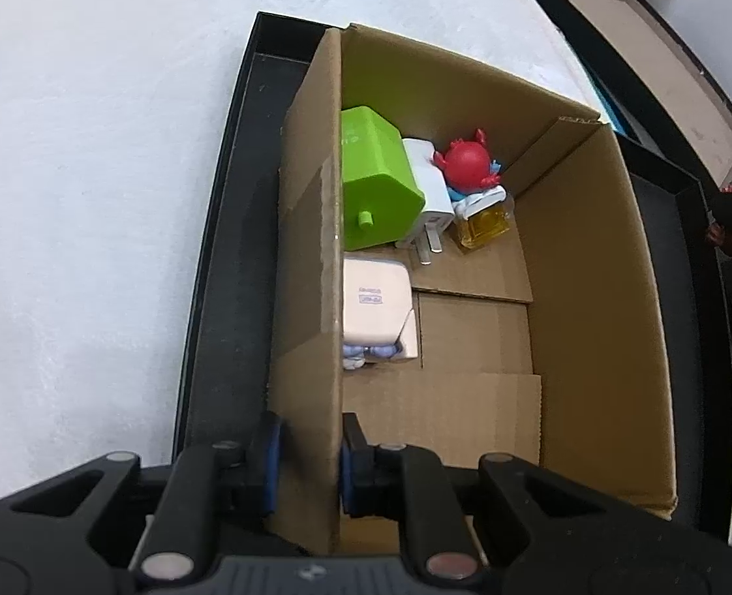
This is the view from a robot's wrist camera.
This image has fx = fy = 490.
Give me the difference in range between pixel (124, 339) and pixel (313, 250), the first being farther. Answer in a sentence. The extra depth of pixel (124, 339) over pixel (313, 250) is 4.1 centimetres.
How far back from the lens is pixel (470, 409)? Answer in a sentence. The estimated depth of pixel (470, 409) from the camera is 24.0 centimetres.
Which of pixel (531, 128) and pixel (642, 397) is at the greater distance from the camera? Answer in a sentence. From the camera's viewpoint, the farther of pixel (531, 128) and pixel (642, 397) is pixel (531, 128).
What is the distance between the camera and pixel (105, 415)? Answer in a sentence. The depth of pixel (105, 415) is 19.0 centimetres.
